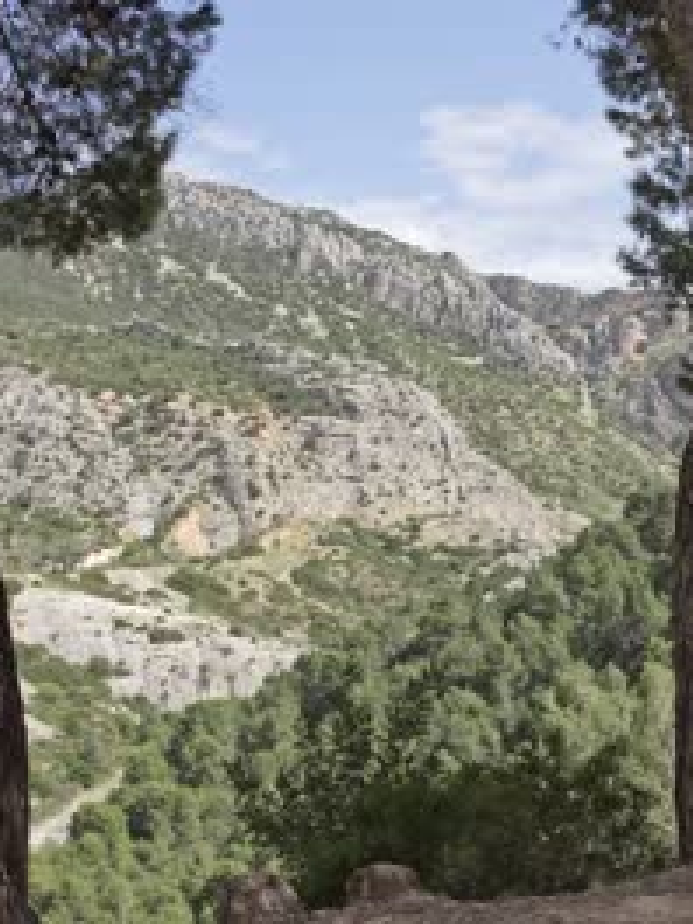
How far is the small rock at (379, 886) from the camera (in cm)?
477.7
